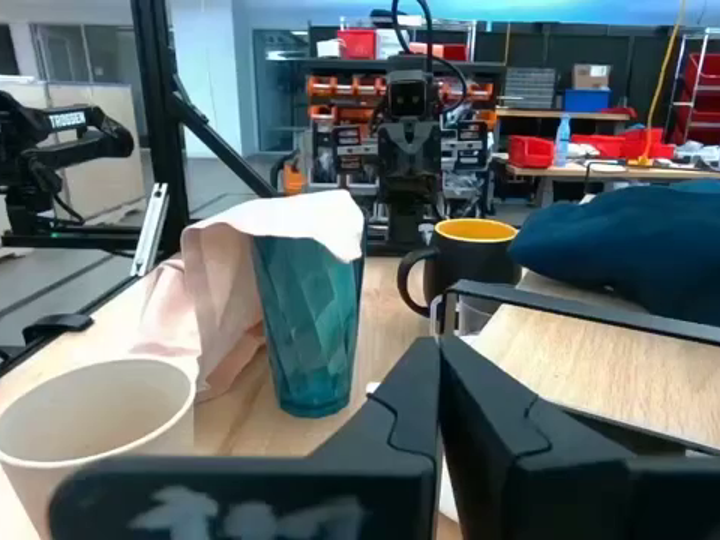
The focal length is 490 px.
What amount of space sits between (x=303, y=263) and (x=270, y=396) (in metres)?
0.15

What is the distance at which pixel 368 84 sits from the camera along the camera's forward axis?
2210 mm

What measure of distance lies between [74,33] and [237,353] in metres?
5.26

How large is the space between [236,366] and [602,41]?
442.5 centimetres

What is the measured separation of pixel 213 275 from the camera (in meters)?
0.36

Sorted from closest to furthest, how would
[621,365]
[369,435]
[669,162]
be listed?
[369,435] → [621,365] → [669,162]

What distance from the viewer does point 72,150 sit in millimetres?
797

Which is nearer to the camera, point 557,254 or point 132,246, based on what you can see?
point 557,254

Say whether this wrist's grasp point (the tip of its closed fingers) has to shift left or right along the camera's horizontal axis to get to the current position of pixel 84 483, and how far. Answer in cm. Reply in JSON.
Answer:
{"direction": "left", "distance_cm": 3.7}

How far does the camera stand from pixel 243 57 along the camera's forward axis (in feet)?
16.51

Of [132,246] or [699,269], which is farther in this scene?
[132,246]

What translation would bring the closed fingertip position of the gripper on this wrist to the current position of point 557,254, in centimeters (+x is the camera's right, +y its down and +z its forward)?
(7.9, -2.7, 12.3)

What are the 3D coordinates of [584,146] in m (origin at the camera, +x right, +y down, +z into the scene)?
(1.136, -0.626, 2.390)

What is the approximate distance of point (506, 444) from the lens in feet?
0.20

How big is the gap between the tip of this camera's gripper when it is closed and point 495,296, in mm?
59

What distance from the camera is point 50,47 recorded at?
176.98 inches

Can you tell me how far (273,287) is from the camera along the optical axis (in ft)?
1.12

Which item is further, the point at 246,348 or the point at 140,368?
the point at 246,348

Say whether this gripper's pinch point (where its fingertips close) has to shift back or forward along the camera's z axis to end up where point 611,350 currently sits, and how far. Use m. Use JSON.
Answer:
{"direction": "forward", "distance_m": 0.079}

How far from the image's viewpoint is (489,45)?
4.03m

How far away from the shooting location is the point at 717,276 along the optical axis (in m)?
0.18

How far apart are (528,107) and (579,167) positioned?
1584 millimetres

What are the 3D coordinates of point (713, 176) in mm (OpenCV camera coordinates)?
(1654, -439, 2164)

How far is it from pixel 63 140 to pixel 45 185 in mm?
89

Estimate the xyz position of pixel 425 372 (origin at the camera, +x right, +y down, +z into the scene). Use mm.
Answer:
(11, 18, 83)

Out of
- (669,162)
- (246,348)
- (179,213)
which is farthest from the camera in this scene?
(669,162)

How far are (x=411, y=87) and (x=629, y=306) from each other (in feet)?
1.41
